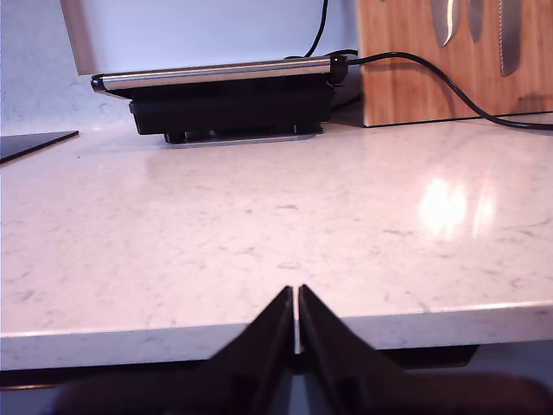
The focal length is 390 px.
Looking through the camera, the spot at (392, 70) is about 51.4 centimeters away.
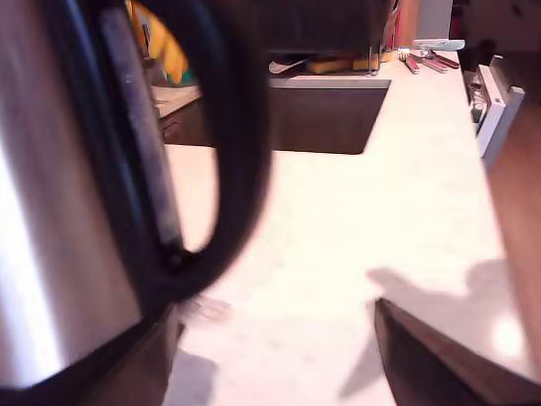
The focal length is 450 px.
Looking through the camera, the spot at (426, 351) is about 9.8 centimeters away.
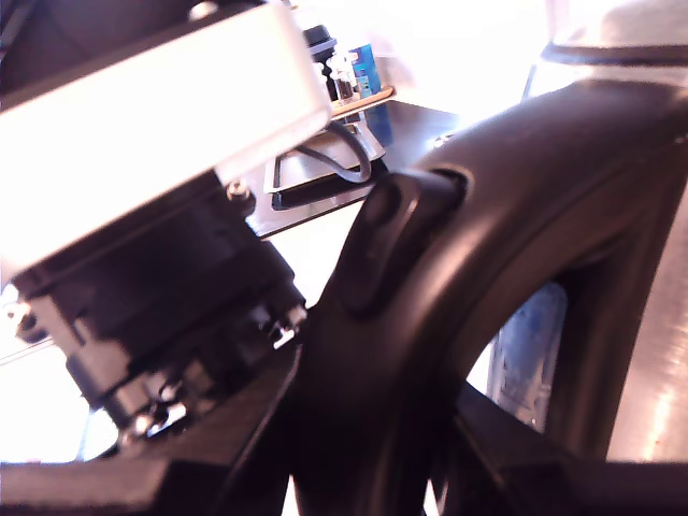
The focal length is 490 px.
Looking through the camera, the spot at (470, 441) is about 8.7 centimeters away.
